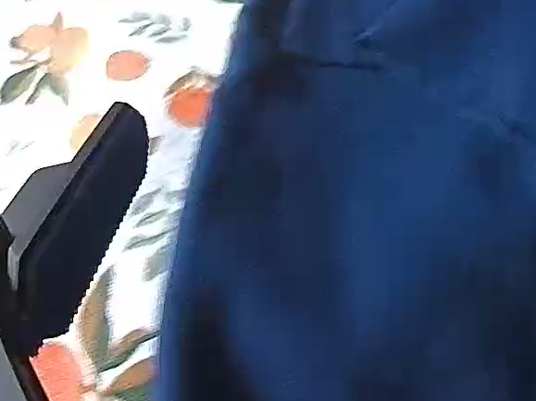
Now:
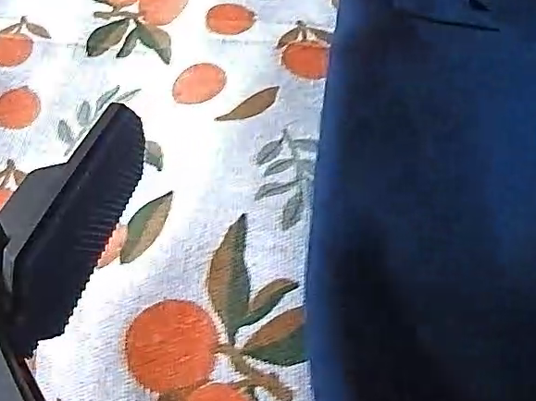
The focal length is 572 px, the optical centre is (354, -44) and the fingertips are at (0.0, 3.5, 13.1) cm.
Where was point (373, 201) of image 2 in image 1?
[229, 255]
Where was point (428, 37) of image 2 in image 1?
[314, 81]
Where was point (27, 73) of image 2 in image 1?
out of view
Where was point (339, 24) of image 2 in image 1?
[227, 69]
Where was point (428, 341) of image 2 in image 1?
[278, 388]
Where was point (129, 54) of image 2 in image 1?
[36, 102]
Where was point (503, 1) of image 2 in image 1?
[395, 40]
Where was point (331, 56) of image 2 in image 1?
[211, 104]
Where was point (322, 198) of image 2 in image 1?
[182, 251]
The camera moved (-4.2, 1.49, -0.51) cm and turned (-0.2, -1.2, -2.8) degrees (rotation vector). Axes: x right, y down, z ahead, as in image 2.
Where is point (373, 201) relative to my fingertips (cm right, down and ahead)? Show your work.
Match in image 1: (229, 255)
Lens distortion: too large to triangulate
Depth by eye ≈ 14.4 cm
Right of the camera ≈ 0.5 cm
Down from the camera ≈ 6.6 cm
From the fingertips = (right, down, depth) − fingertips = (0.5, 6.6, 14.4) − (0.0, 3.5, 13.1) = (0.5, 3.1, 1.3) cm
Would closing now pinch that exact spot? no
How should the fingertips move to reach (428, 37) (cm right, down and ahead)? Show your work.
Match in image 1: (314, 81)
Lens distortion: small
Without the rotation = (314, 81) rotated by (0.2, 1.2, 2.8) degrees = (320, 77)
Disparity in x = 320 − 428 = -108 px
Pixels from centre = 320 − 354 = -34 px
Depth = (focal length × move right − pixels from centre × move ahead) / disparity = (572 × (-4.2) − (-34) × (-0.51)) / (-108) = (-2402.4 − 17.34) / (-108) = -2419.74 / (-108) = 22.4 cm
Right of the camera = (x − centre x) × depth / focal length = (428 − 354) × 22.4 / 572 = 2.9 cm
Down from the camera = (y − centre y) × depth / focal length = (37 − (-44)) × 22.4 / 572 = 3.2 cm
From the fingertips = (right, down, depth) − fingertips = (2.9, 3.2, 22.4) − (0.0, 3.5, 13.1) = (2.9, -0.3, 9.3) cm
Would closing now pinch that exact spot? no
